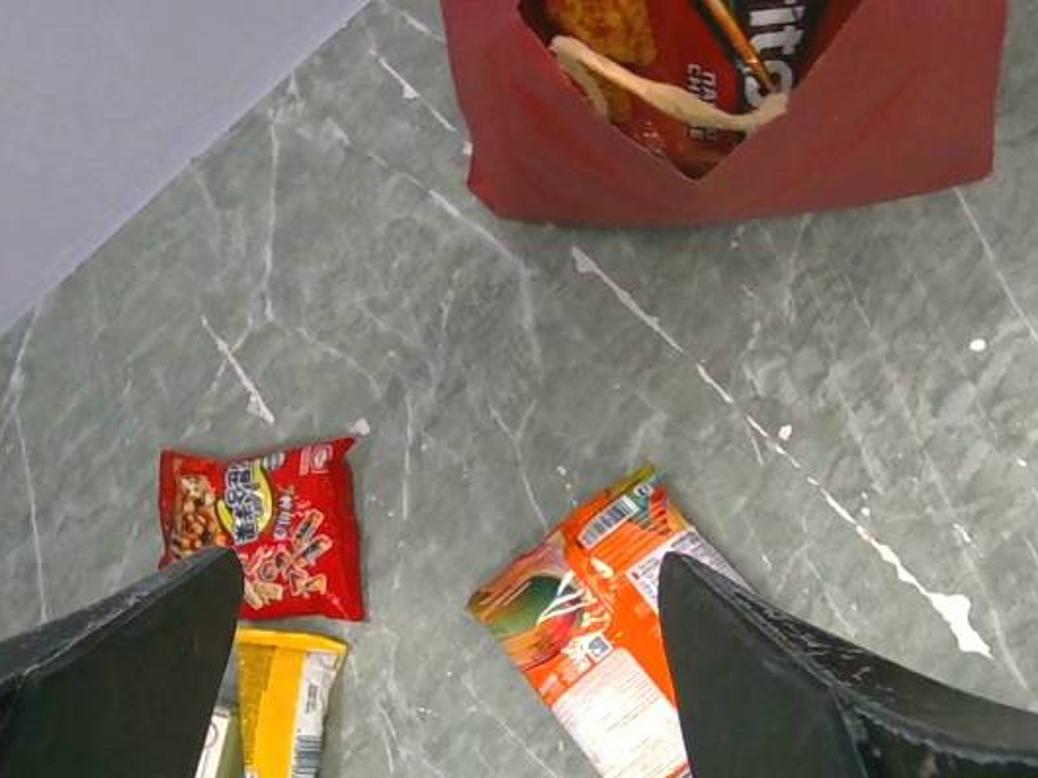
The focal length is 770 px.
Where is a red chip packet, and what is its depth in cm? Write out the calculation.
Position in the image: (276, 507)
Opposite edges: (255, 455), (264, 617)
Apparent size = sqrt((264 - 255)^2 + (617 - 455)^2) = 162 px
Actual size: about 10.1 cm
Depth = focal length * actual size / apparent size = 770 * 10.1 / 162 = 48.0 cm
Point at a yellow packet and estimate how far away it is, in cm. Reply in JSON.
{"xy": [286, 669], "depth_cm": 45.5}
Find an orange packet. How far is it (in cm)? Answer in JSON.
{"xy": [571, 606], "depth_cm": 41.2}
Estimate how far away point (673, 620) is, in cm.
13.7
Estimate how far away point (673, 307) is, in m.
0.466
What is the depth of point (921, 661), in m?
0.391
